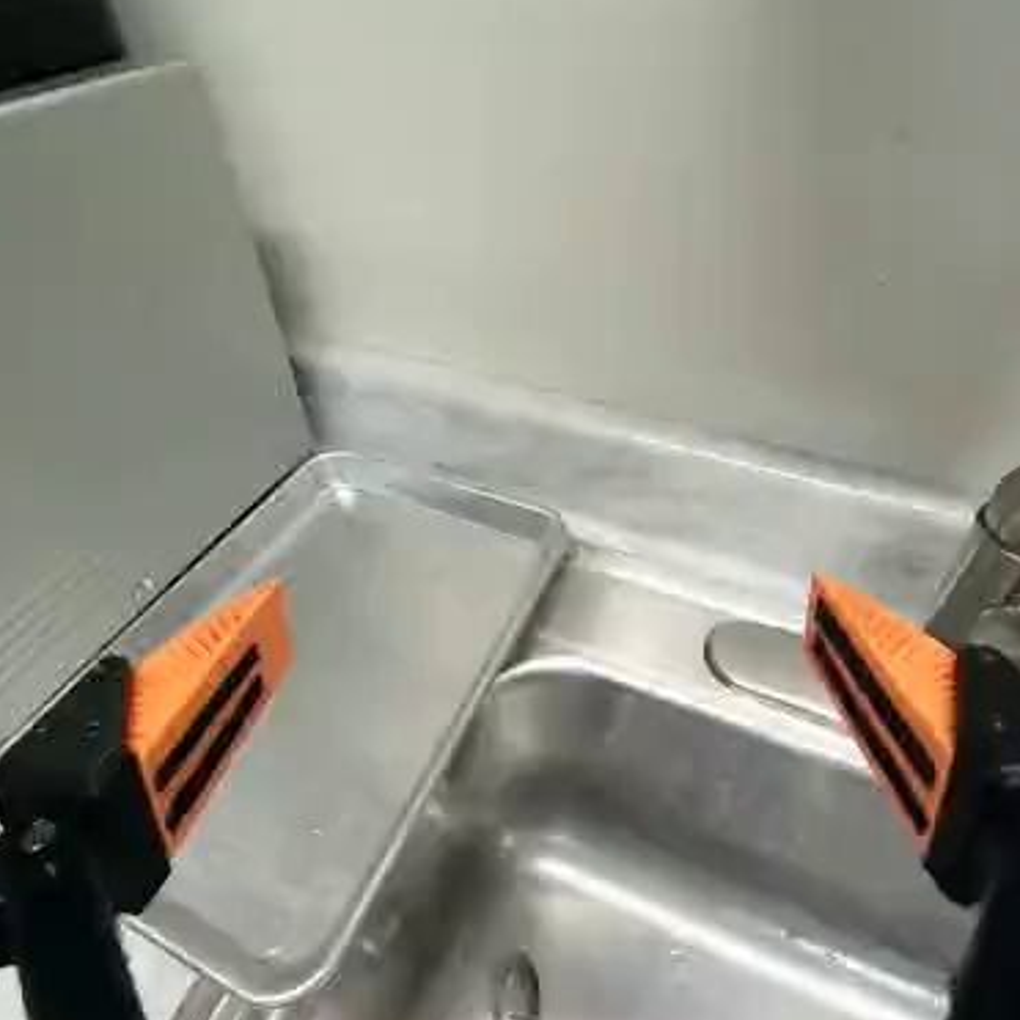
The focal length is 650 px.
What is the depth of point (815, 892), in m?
0.430
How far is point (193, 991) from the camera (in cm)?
29.4
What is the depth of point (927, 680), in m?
0.131
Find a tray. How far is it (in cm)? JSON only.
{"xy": [416, 575], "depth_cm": 47.7}
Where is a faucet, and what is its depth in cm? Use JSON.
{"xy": [1015, 534], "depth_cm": 28.8}
